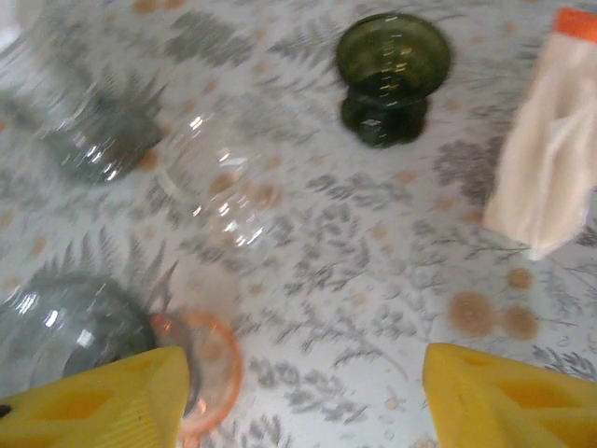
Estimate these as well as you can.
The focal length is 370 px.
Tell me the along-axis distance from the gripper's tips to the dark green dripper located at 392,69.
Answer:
32 centimetres
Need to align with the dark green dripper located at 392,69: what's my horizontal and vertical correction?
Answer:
right by 9 centimetres; up by 6 centimetres
